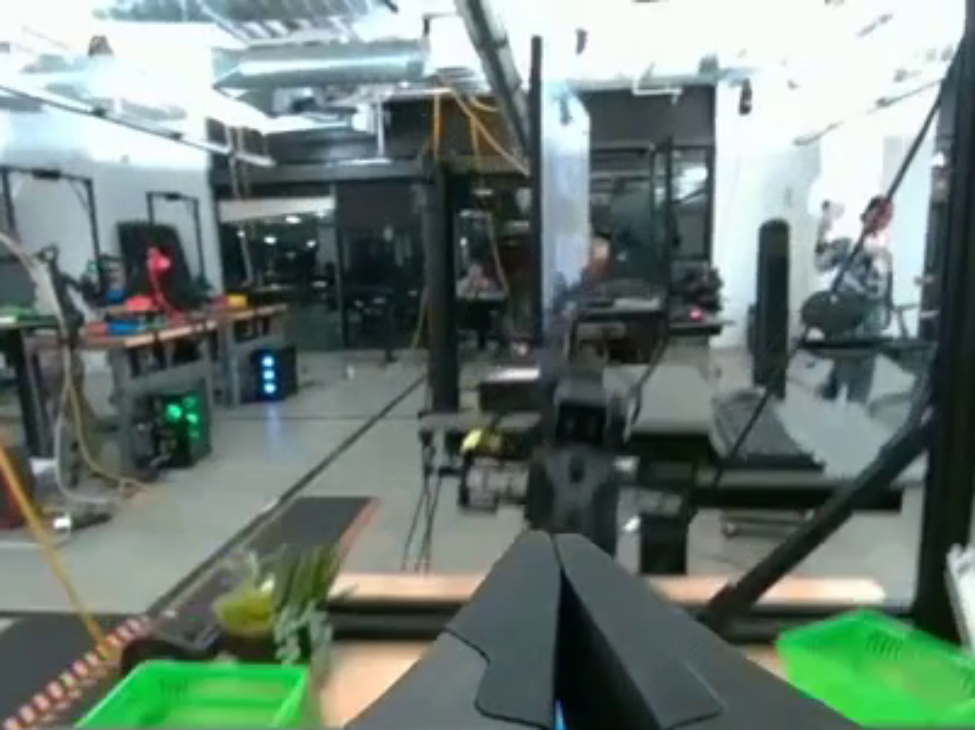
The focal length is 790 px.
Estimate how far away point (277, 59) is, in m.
4.912
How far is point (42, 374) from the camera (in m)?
3.896
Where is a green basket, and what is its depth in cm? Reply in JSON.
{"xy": [175, 694], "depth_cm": 66.4}
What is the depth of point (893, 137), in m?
4.396
